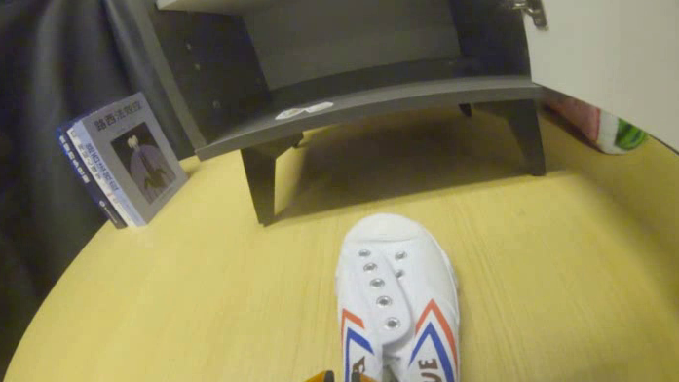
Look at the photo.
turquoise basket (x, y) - Not in this picture.
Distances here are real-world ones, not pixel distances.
direct distance pixel (546, 241)–pixel (287, 291) - 238 mm.
pixel (585, 209) to pixel (240, 252) straight line - 374 mm.
book pixel - (130, 160)
